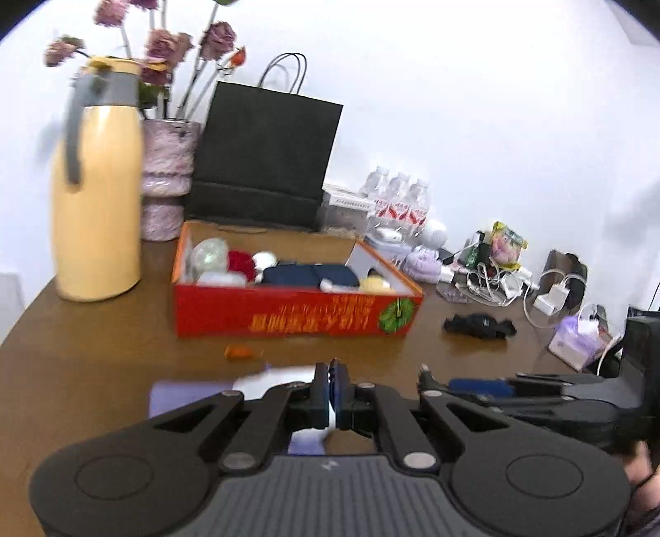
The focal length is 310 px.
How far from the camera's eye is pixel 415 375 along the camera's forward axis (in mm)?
356

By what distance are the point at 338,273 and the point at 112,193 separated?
32.9 cm

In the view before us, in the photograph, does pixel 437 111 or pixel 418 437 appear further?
pixel 437 111

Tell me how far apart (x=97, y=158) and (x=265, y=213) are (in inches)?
13.67

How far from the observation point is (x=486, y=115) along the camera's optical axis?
0.672m

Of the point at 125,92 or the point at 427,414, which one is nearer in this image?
the point at 427,414

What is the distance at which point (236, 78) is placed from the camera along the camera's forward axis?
0.487 m

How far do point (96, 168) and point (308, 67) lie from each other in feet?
1.614

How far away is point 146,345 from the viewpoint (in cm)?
27.7

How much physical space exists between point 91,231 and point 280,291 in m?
0.242

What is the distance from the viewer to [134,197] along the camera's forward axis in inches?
12.34

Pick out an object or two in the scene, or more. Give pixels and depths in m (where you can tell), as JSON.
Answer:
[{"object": "purple cloth", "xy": [185, 395], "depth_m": 0.235}, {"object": "pale yellow soft toy", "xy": [373, 284]}, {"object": "vase", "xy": [167, 181], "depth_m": 0.461}, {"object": "clear ball", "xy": [208, 255]}, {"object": "black paper bag", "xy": [265, 166], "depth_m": 0.514}, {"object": "dark blue pouch", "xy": [309, 274], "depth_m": 0.429}]

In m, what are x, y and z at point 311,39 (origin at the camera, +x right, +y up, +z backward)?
(-0.043, 0.554, -0.480)

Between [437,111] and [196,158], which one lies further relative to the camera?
[437,111]

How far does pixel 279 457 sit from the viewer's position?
6.0 cm

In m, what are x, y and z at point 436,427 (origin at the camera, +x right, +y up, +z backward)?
(0.030, -0.037, -0.078)

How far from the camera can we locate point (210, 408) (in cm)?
8.3

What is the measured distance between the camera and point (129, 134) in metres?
0.266
